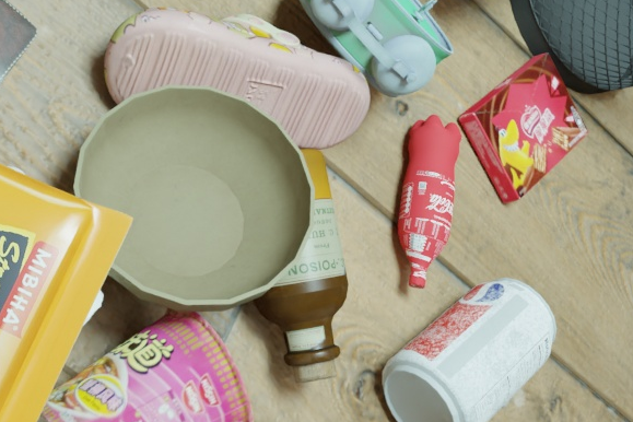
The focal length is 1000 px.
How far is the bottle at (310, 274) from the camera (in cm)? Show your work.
Edge pixels: (320, 151), (292, 367)
Actual size: about 15.3 cm
Size in pixels = sqrt((320 - 292)^2 + (367 - 151)^2) = 218 px
Distance from the camera = focal length * actual size / size in pixels = 1000 * 15.3 / 218 = 70.2 cm
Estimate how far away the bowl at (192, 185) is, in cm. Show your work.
Edge pixels: (72, 191), (312, 191)
Actual size: about 15.3 cm
Size in pixels = 312 - 72 = 240 px
Distance from the camera = focal length * actual size / size in pixels = 1000 * 15.3 / 240 = 63.8 cm
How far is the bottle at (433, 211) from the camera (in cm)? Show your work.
Edge pixels: (436, 115), (416, 288)
Actual size: about 14.0 cm
Size in pixels = sqrt((436 - 416)^2 + (288 - 115)^2) = 174 px
Distance from the camera = focal length * actual size / size in pixels = 1000 * 14.0 / 174 = 80.5 cm
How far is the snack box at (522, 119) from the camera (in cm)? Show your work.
Edge pixels: (479, 161), (568, 90)
Actual size: about 10.4 cm
Size in pixels = sqrt((568 - 479)^2 + (161 - 90)^2) = 114 px
Distance from the camera = focal length * actual size / size in pixels = 1000 * 10.4 / 114 = 91.2 cm
